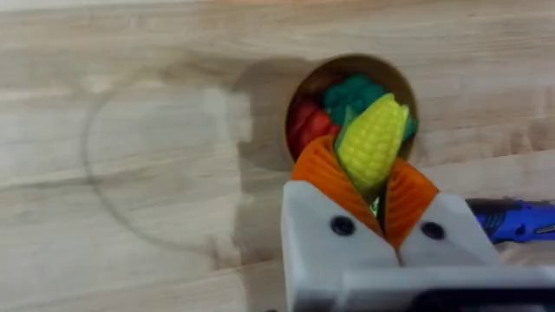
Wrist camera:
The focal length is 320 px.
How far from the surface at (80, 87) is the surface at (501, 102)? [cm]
56.0 centimetres.
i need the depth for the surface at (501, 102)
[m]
0.454 metres.
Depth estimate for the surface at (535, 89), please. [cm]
46.3 centimetres.
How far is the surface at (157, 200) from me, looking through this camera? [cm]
37.7 centimetres.
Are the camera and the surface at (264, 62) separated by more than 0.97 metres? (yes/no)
No.
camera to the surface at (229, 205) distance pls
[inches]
15.3 inches.
